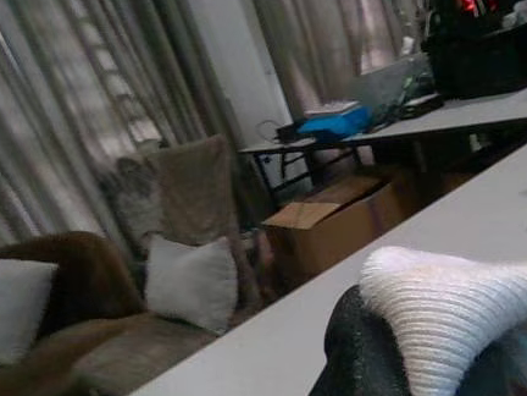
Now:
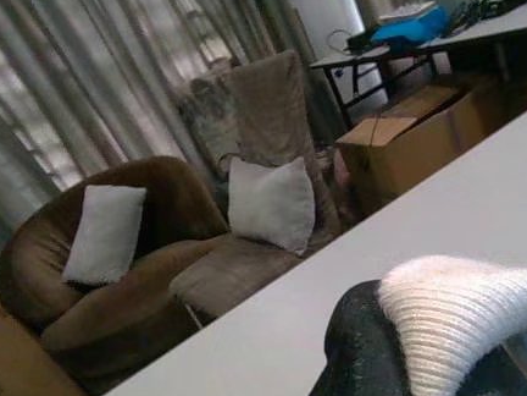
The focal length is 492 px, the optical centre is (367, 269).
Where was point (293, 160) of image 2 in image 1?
[217, 240]
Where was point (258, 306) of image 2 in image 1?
[168, 384]
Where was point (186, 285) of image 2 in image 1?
[92, 367]
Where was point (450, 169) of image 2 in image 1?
[367, 251]
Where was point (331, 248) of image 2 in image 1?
[248, 326]
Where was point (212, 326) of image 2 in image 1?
out of view
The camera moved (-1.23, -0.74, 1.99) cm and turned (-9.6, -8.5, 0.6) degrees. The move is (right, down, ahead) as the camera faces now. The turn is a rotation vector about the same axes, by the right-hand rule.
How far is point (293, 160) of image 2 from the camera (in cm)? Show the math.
In image 1: (217, 240)
Lens distortion: small
Without the rotation = (217, 240) rotated by (9.6, 8.5, -0.6) degrees = (291, 159)
Parallax in x = 291 - 293 = -2 px, too small to triangulate
Depth ≈ 130.0 cm
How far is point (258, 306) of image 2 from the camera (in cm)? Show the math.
In image 1: (168, 384)
Lens distortion: small
Without the rotation = (168, 384) rotated by (9.6, 8.5, -0.6) degrees = (253, 298)
Parallax in y = 298 - 306 = -8 px, too small to triangulate
Depth ≈ 60.7 cm
